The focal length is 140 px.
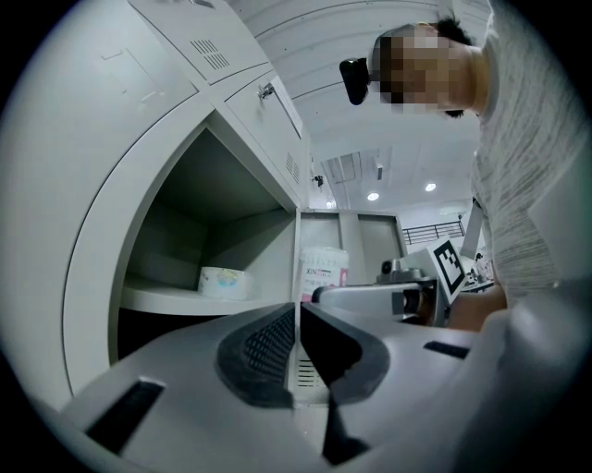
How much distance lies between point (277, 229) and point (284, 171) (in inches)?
5.36

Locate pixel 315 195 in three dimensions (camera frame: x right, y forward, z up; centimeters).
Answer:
(6.7, 47.0, 14.4)

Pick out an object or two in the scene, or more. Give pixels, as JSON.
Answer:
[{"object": "tub", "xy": [323, 272]}]

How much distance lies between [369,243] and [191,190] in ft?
1.38

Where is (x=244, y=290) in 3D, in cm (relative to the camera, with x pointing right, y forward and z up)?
(-8.8, 21.9, -9.1)

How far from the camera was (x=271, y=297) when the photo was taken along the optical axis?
0.28 metres

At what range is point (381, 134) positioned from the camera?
3.440 ft

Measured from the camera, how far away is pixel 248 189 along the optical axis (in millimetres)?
273

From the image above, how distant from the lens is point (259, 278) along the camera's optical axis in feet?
1.02

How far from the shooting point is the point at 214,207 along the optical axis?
1.095 ft

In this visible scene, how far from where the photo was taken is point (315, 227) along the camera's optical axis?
30.8 cm

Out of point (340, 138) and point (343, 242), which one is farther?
point (340, 138)

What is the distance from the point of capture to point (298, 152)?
0.39 meters

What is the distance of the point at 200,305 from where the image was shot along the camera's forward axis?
133 mm

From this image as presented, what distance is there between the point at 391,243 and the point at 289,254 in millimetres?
239

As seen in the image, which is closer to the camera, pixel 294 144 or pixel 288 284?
pixel 288 284

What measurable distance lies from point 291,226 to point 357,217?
153mm

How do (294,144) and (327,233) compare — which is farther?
(294,144)
